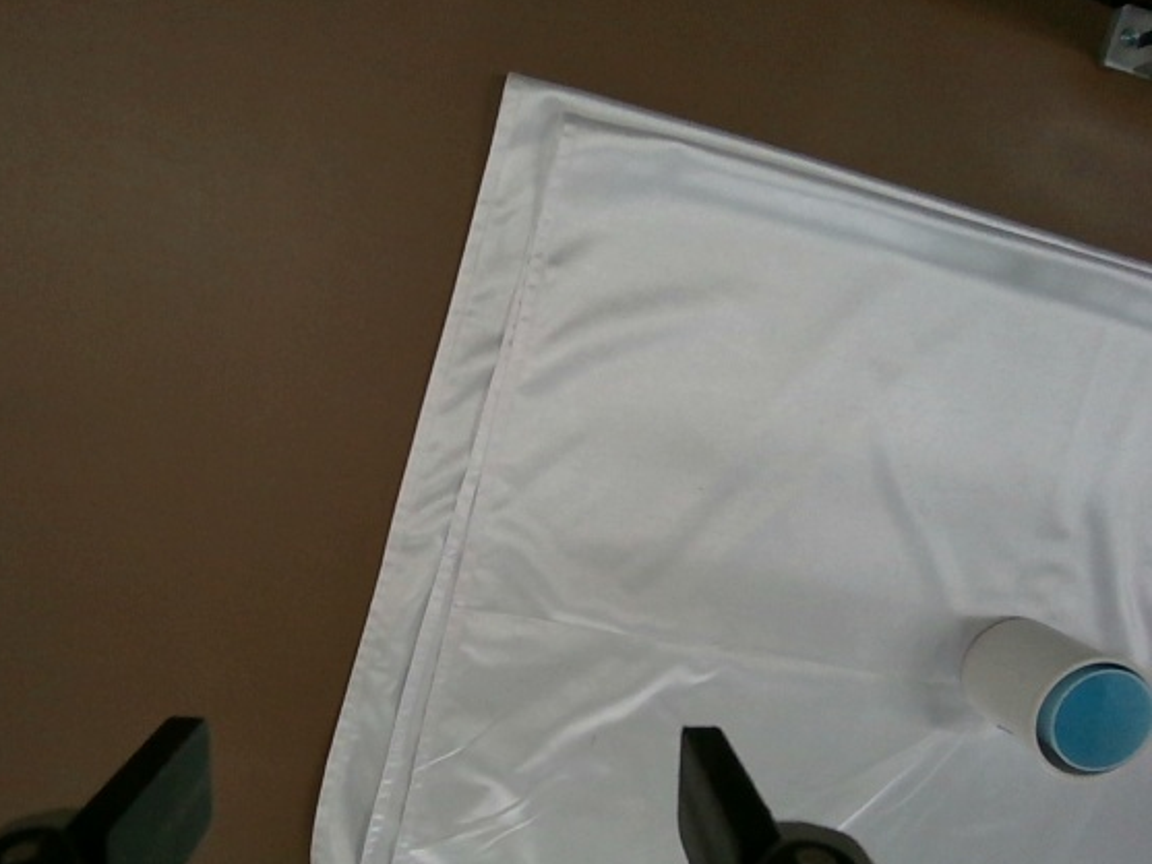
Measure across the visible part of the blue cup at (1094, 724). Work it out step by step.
Physical size ≈ 7.8 cm
Endpoints: (1094, 664), (1094, 772)
Size in pixels = 772 - 664 = 108 px
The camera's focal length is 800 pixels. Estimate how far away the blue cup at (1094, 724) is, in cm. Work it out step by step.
Distance from the camera = focal length · physical size / size in pixels = 800 · 7.8 / 108 = 57.8 cm
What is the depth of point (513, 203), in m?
0.549
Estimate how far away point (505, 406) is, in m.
0.572
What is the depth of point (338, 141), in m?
0.536
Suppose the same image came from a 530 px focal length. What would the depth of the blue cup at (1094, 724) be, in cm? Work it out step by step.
Distance from the camera = focal length · physical size / size in pixels = 530 · 7.8 / 108 = 38.3 cm
